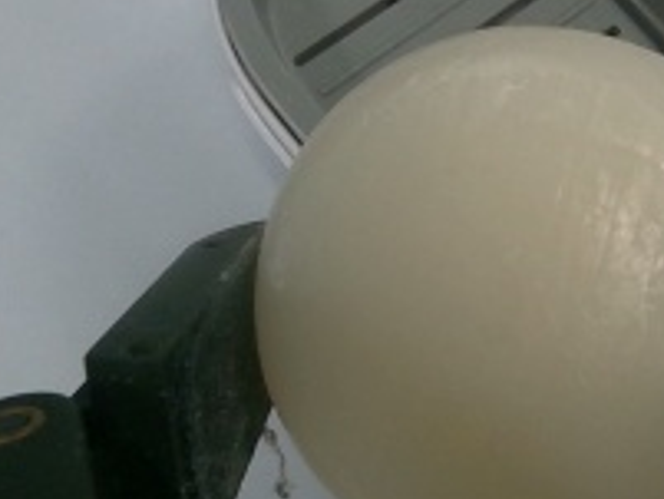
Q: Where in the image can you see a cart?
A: not found
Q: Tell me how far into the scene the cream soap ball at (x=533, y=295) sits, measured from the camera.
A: approx. 0.072 meters
